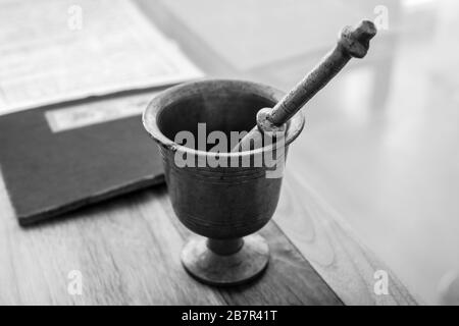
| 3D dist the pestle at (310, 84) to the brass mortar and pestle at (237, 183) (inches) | 3.1 |
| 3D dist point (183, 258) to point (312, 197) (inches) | 4.9 |
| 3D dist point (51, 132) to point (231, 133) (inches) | 7.9 |
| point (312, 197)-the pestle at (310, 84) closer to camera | pestle at (310, 84) |
